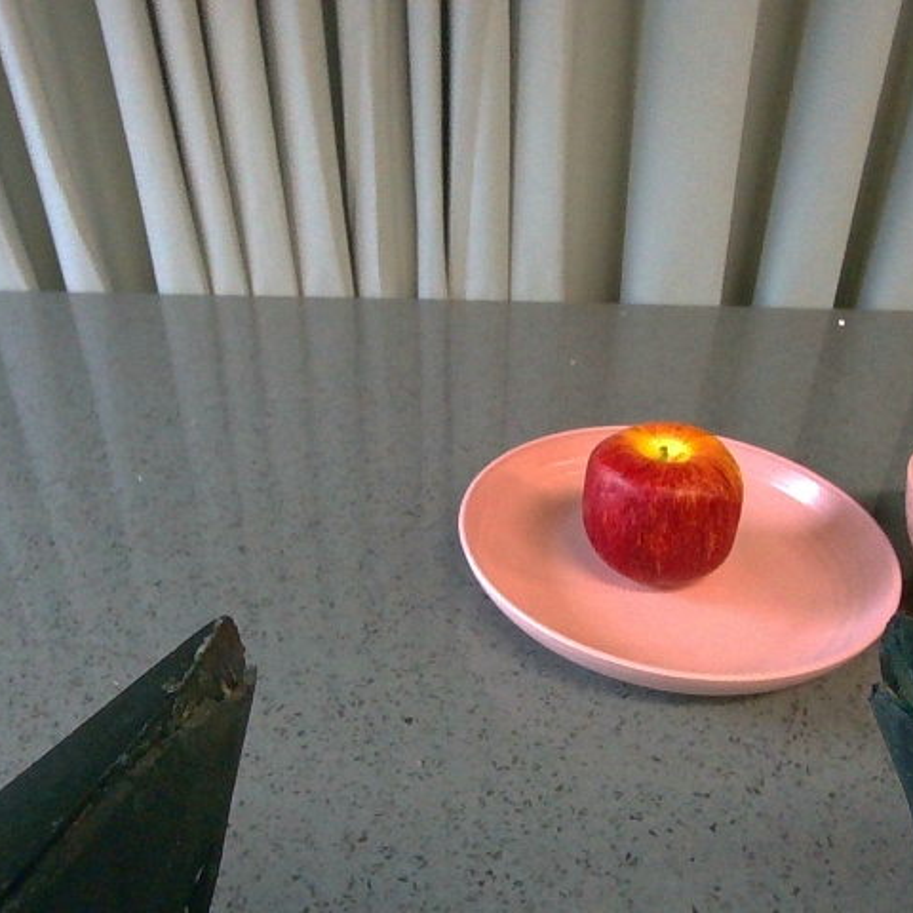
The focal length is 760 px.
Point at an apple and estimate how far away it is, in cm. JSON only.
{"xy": [660, 484], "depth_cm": 30.5}
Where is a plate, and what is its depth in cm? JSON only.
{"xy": [805, 594], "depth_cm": 33.6}
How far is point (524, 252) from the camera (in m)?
0.70
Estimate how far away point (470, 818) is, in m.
0.24
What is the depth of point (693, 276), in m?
0.71
